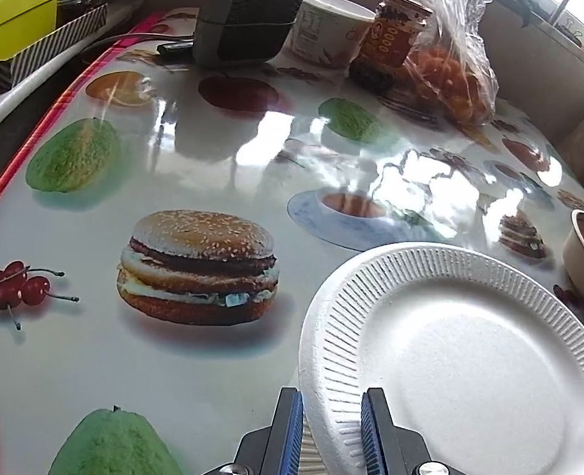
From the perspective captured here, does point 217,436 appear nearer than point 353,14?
Yes

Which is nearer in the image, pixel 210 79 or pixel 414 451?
pixel 414 451

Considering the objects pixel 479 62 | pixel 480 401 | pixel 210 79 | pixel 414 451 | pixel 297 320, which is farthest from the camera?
pixel 479 62

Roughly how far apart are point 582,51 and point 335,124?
741mm

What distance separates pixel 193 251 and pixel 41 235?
0.10 meters

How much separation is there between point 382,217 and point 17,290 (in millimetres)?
257

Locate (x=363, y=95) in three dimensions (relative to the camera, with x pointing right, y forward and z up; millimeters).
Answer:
(85, 449, 180)

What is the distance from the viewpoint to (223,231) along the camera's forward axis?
0.783 ft

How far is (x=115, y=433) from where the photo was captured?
0.469 feet

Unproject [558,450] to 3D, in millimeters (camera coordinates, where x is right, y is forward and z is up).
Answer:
(123, 122, -94)

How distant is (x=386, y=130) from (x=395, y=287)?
0.27m

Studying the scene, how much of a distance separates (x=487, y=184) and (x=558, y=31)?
579 mm

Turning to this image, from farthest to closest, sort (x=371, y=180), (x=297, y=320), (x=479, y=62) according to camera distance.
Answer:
(x=479, y=62), (x=371, y=180), (x=297, y=320)

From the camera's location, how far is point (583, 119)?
2.348 feet

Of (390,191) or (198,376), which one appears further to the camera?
(390,191)

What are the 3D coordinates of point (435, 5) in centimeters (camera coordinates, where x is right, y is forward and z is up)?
(19.0, 44.5, 34.2)

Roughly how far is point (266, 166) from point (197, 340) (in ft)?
0.51

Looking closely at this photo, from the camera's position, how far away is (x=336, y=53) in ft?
1.55

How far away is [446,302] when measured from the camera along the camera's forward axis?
0.18 m

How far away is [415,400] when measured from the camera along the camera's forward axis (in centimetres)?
13.5

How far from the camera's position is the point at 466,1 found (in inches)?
18.30

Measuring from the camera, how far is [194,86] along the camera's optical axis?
356mm

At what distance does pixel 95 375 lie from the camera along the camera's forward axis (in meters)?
0.16
